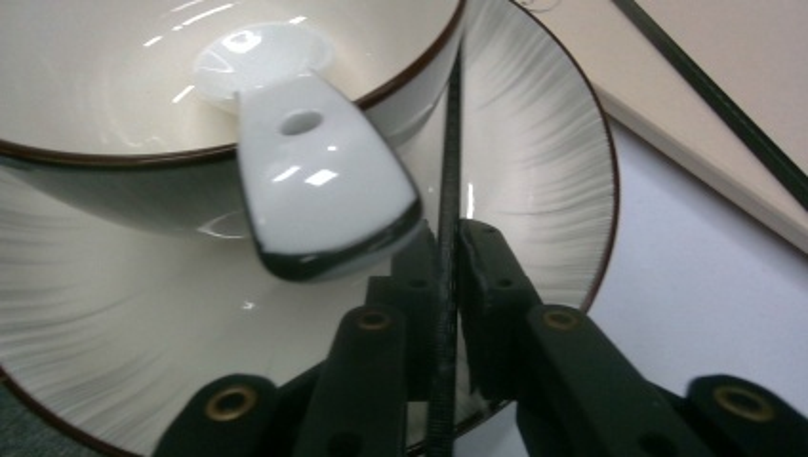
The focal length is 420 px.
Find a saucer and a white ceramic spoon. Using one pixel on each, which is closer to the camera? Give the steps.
Saucer: pixel (143, 313), depth ≈ 11.7 cm
White ceramic spoon: pixel (328, 189), depth ≈ 4.5 cm
Depths: 4.5 < 11.7
Closer to the camera: white ceramic spoon
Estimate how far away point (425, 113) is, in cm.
9.3
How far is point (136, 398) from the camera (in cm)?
10.2
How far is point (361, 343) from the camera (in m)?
0.064
